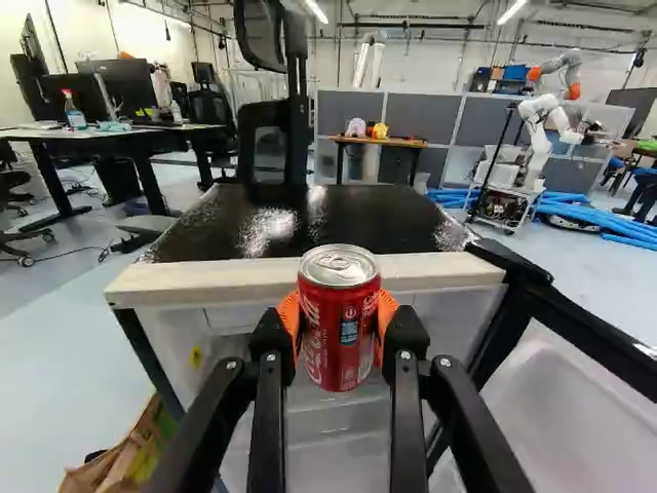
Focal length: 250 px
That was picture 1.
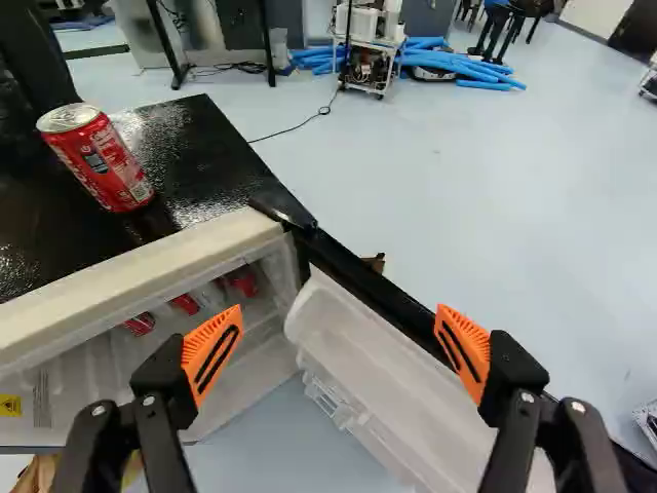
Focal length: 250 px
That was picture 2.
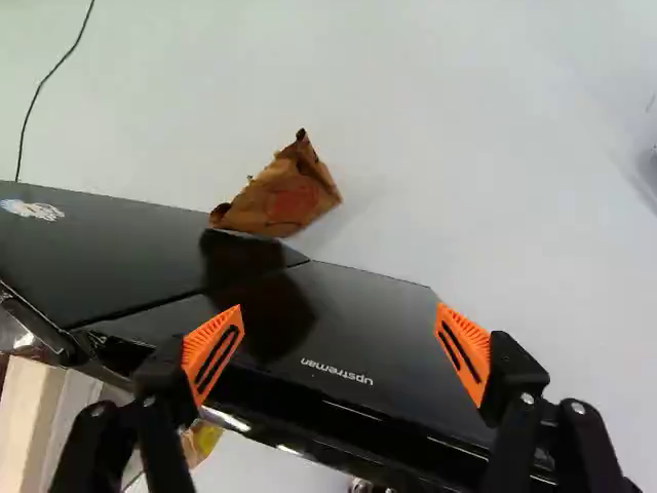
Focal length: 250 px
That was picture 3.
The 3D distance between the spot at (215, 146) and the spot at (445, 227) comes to 1.03 m.
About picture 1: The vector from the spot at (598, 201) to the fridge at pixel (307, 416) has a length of 5.05 m.
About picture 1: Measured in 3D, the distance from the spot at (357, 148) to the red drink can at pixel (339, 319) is 3.40 m.
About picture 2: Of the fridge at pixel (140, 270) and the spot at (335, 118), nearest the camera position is the fridge at pixel (140, 270).
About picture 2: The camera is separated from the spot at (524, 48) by 3.80 m.
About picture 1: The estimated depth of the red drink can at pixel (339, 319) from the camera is 0.15 m.
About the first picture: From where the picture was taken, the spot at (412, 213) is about 0.46 m away.
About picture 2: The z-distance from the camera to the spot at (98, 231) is 0.28 m.
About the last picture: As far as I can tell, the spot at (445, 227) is 0.92 m from the camera.
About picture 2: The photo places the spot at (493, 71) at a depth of 2.68 m.
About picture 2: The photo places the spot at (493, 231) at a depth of 1.47 m.
